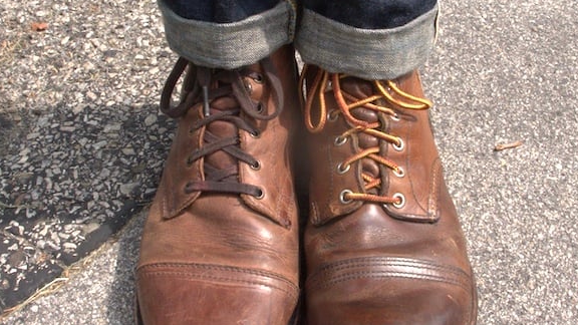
Input: Range to the brown leather boot at 221,240?
Output: 0.819 m
